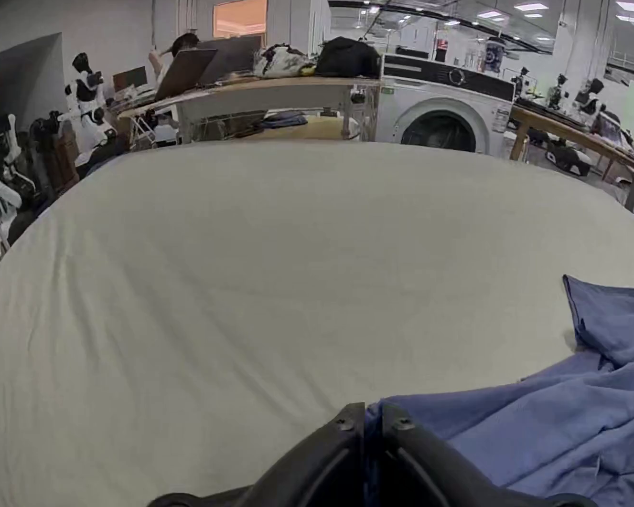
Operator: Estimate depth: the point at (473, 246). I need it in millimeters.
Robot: About 338 mm from the camera.
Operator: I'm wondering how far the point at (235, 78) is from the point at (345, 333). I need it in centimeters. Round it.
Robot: approx 118 cm
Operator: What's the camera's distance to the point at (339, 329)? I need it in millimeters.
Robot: Approximately 243 mm.
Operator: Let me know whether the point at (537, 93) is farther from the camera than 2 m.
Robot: Yep
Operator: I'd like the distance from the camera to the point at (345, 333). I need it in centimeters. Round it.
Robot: 24 cm from the camera.
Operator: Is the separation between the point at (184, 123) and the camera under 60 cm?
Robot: Nope
